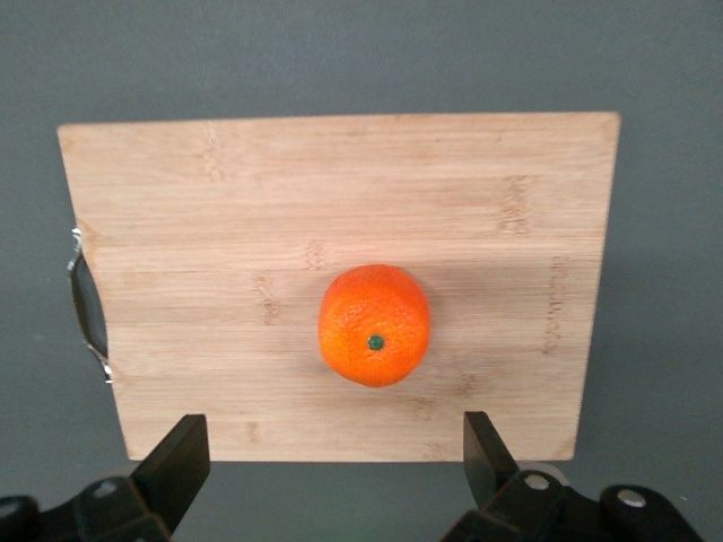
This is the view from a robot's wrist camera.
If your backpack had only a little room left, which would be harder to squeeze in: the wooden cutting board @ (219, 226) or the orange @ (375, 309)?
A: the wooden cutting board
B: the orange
A: the wooden cutting board

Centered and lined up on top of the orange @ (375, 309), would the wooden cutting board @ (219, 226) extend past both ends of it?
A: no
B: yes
B: yes

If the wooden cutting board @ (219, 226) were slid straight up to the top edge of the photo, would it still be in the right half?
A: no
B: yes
A: no

